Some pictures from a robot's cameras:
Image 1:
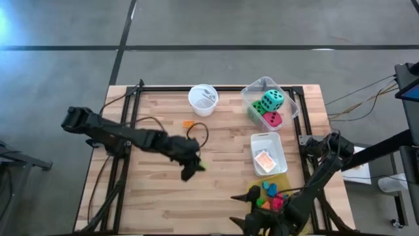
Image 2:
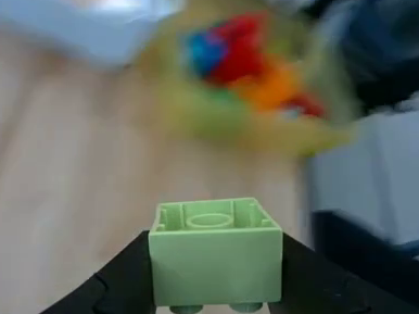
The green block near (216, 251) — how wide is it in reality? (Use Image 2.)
0.03 meters.
